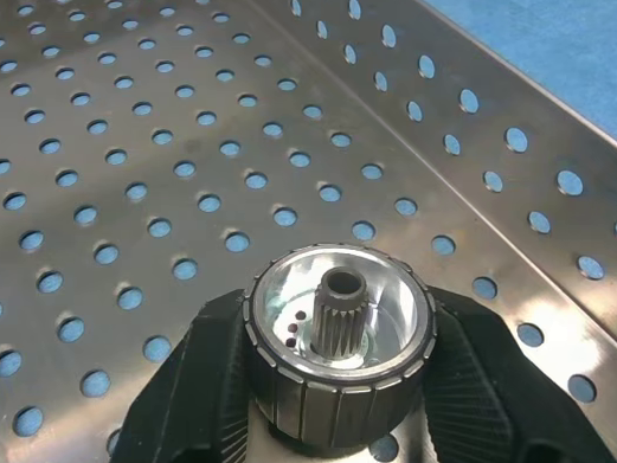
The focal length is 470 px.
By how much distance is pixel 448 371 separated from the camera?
0.079 m

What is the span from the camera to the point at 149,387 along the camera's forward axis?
0.065 m

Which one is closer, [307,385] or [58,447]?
[307,385]

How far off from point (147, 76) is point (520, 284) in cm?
13.9

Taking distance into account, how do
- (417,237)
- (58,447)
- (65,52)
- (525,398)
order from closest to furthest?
(525,398) < (58,447) < (417,237) < (65,52)

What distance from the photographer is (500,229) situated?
0.133 meters

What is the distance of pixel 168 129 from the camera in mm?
151

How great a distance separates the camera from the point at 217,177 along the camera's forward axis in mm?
140

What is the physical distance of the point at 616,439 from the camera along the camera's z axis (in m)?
0.102

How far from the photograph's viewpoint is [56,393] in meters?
0.102

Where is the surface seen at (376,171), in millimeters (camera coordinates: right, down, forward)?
(20, -18, 144)

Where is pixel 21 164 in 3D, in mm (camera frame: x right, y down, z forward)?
(-90, -21, 141)

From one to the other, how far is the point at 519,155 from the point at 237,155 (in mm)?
79

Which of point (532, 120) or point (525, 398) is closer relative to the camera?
point (525, 398)

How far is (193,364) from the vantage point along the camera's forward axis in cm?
6.9

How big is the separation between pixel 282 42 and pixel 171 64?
4.3 cm

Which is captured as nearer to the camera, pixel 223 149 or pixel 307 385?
pixel 307 385

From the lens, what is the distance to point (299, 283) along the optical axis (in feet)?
0.297

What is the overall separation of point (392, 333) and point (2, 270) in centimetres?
10.4

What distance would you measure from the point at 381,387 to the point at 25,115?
14.8 cm

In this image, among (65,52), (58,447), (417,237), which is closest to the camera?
(58,447)

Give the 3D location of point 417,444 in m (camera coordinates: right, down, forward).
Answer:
(0.023, 0.045, 0.097)
